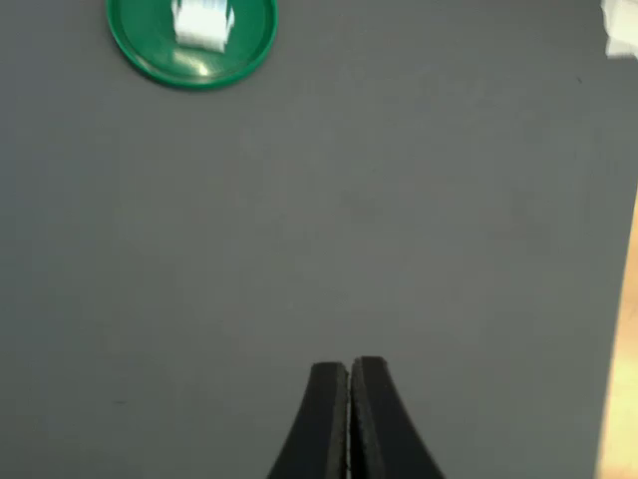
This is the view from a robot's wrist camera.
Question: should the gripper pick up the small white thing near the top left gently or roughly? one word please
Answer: gently

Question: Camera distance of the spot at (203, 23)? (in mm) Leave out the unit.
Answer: 318

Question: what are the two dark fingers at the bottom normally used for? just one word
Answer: gripping

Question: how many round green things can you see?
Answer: there is one round green thing.

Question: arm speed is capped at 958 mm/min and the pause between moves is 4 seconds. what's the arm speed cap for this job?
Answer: 958 mm/min

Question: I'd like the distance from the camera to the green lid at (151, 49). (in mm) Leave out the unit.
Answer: 314

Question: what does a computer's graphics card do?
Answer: it processes and renders the images that get shown on the screen.

